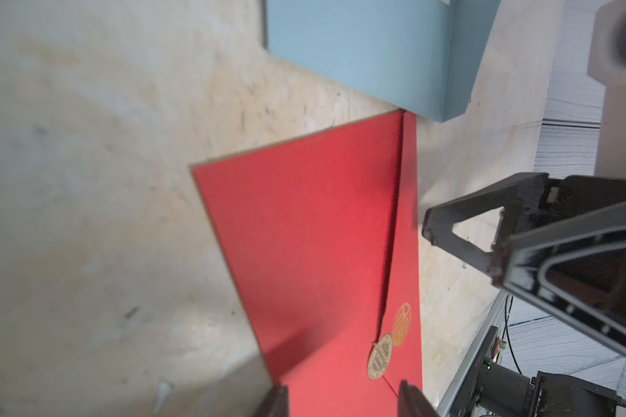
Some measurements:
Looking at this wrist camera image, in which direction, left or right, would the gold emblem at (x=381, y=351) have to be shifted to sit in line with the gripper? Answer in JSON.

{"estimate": "left"}

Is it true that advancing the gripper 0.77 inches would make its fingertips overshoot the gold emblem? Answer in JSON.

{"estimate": false}

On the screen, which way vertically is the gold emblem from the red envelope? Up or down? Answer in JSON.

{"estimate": "down"}

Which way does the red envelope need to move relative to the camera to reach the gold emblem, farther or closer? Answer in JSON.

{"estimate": "farther"}

